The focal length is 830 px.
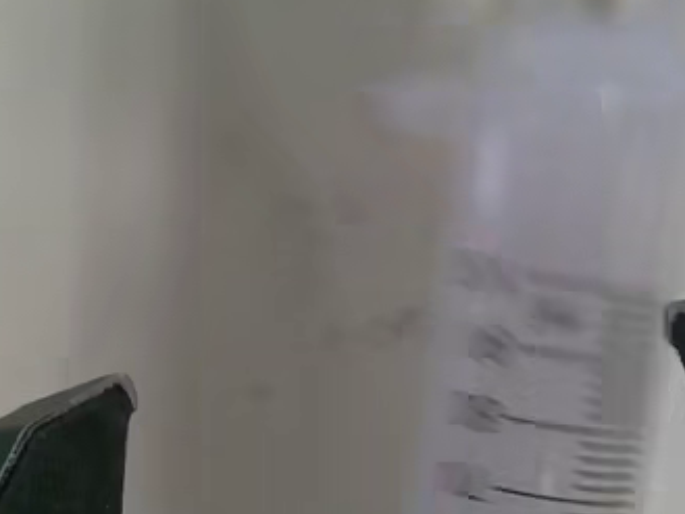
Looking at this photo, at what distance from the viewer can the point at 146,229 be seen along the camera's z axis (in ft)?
0.520

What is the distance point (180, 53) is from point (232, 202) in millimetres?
31

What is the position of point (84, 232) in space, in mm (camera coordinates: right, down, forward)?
(-50, -5, 160)

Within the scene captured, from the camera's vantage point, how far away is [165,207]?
15.8 centimetres

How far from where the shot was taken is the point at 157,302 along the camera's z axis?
157 mm

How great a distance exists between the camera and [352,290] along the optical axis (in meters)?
0.149

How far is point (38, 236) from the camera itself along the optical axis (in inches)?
6.34

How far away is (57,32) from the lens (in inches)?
6.43

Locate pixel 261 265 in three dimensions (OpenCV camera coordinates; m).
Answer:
(-0.015, 0.002, 0.154)

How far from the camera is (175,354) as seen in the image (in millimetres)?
155

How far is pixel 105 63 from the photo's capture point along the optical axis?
0.532 ft

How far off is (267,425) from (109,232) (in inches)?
1.92

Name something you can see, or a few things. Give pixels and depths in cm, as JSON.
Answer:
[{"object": "syringe", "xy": [552, 410], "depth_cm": 12.0}]
